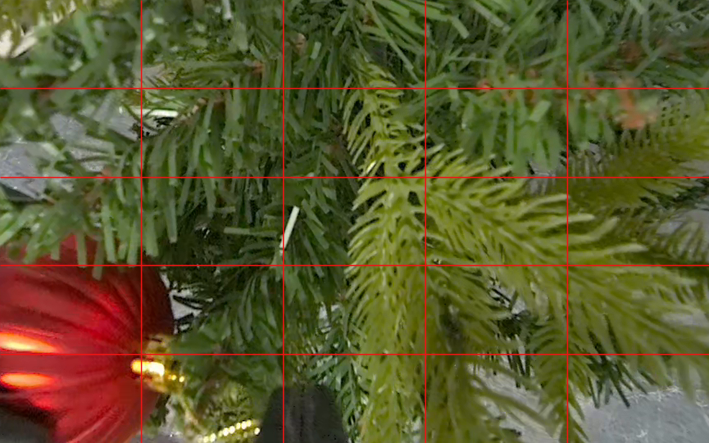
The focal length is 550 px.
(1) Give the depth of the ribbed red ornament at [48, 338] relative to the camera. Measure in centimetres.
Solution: 11.9 centimetres
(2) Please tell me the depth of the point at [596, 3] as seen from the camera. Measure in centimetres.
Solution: 13.2 centimetres
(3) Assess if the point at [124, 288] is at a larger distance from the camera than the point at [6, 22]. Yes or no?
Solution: yes
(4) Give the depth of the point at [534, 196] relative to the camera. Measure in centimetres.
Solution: 12.1 centimetres
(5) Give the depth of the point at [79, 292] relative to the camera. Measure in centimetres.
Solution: 12.2 centimetres
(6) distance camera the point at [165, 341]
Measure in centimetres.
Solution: 13.6 centimetres
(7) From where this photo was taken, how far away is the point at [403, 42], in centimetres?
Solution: 13.8 centimetres
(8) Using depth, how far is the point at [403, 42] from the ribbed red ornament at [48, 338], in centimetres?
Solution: 10.5 centimetres
